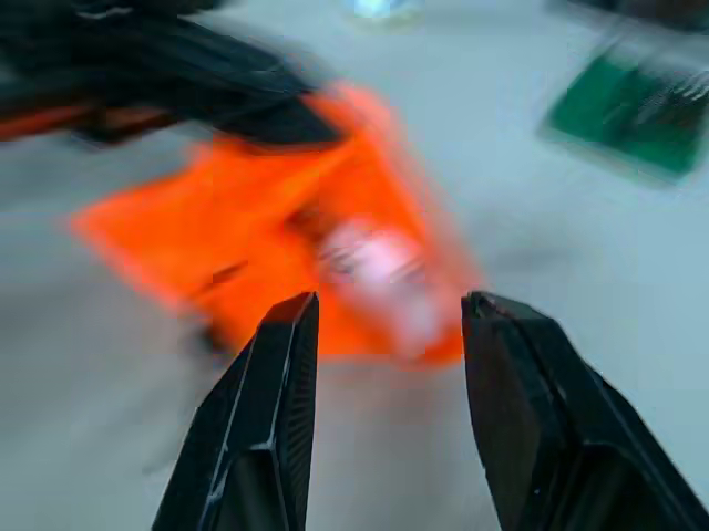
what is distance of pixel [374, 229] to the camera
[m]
0.15

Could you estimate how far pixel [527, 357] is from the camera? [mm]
69

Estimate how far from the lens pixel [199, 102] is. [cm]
13

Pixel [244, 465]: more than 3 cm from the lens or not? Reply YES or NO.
YES.

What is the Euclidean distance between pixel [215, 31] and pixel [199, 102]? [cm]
2

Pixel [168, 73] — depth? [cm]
12

